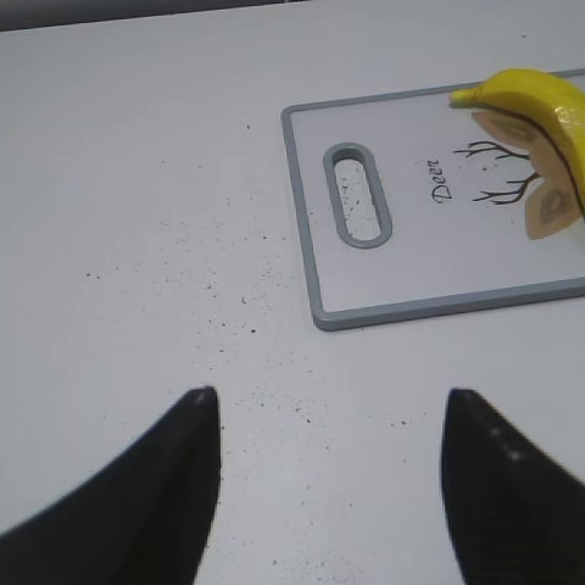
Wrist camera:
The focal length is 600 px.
[request] What two moves in the plane perpendicular to the gripper's axis would put the TCP in line with the banana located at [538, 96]?
a) left: 6.3 inches; down: 1.6 inches b) right: 6.3 inches; up: 1.6 inches c) left: 6.3 inches; up: 1.6 inches d) right: 6.3 inches; down: 1.6 inches
[reply] b)
[request] Teleop check — nudging the hand 20 inches forward, would it still be short of the cutting board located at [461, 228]?
a) Yes b) No
[reply] b)
[request] Before grasping the cutting board, should you move the gripper right?
a) No b) Yes
[reply] b)
[request] Determine the axial distance between the fingertips and the banana.
a) 3.8 inches b) 28.9 inches c) 14.7 inches d) 7.5 inches
[reply] c)
